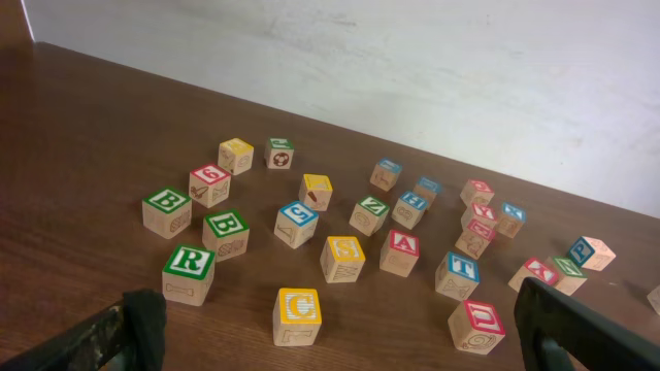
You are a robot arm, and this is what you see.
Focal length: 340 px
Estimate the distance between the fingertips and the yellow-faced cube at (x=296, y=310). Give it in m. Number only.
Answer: 0.157
